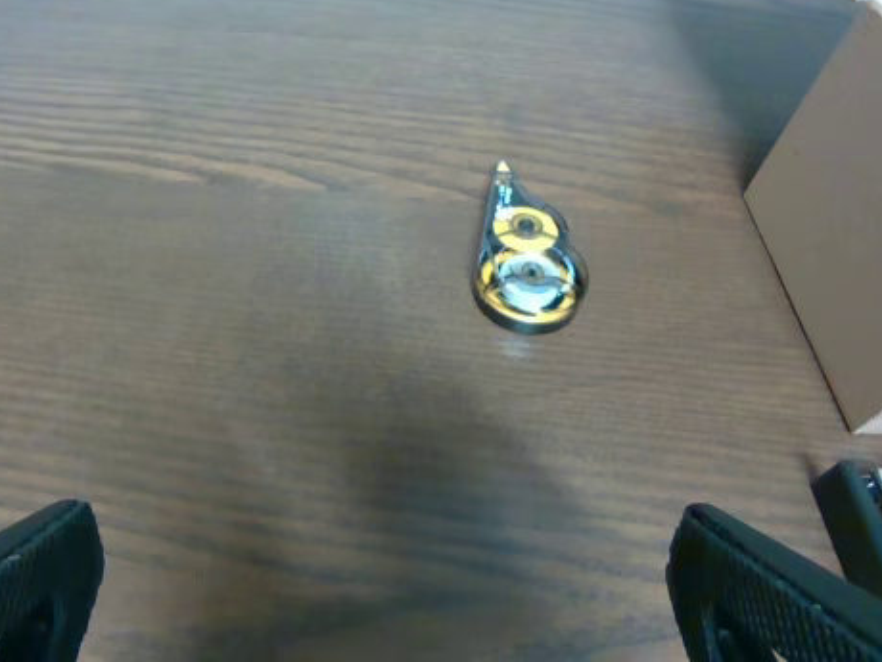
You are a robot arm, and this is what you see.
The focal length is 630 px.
**Question:** When laying out callouts, which side of the tape roller located at (532,275), right or left, is farther from the gripper?
**Answer:** right

**Question:** To get the box located at (867,192) out of the picture by the longest sideways route, do I slide it left or right?
**Answer:** left

